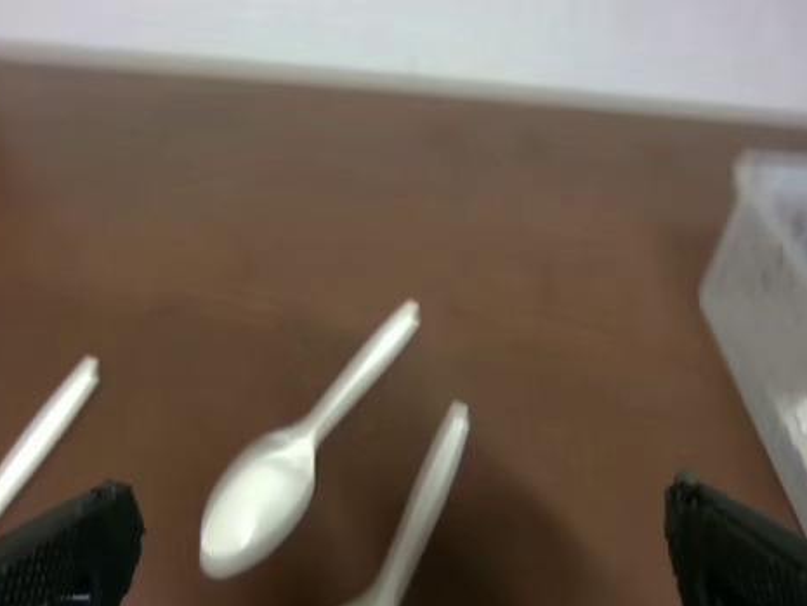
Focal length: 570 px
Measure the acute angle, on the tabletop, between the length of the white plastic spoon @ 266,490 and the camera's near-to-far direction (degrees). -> Approximately 21°.
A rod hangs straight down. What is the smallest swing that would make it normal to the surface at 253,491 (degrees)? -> Approximately 5°.
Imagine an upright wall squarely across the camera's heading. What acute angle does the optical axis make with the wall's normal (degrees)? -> Approximately 43°.
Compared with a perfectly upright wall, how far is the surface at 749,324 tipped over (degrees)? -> Approximately 8°.
